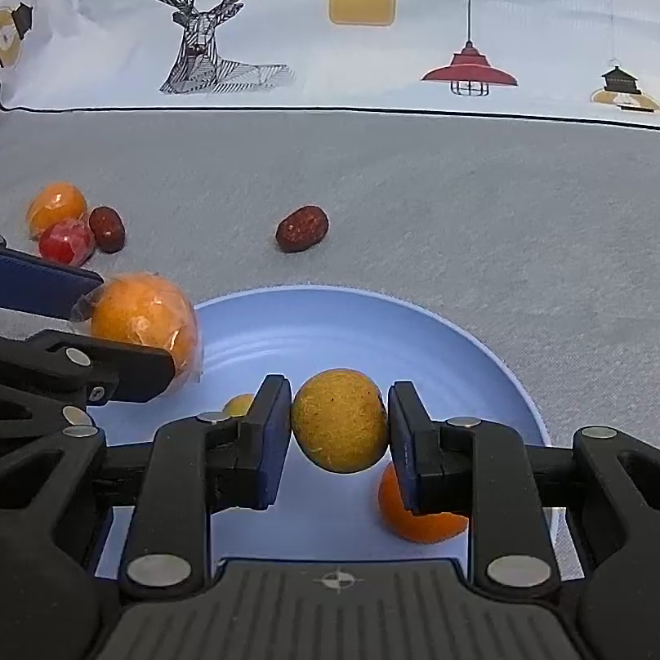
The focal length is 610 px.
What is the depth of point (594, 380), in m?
0.27
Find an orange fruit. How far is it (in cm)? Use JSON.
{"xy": [57, 202], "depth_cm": 36.4}
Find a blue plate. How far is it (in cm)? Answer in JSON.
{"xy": [297, 331], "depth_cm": 29.3}
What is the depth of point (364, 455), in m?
0.13
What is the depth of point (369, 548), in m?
0.21
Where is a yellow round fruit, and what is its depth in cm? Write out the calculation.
Position in the image: (338, 416)
Edge pixels: (338, 369), (338, 472)
Apparent size = 472 - 369 = 103 px
True size ~ 2.4 cm
Distance = focal length * true size / apparent size = 610 * 2.4 / 103 = 14.2 cm
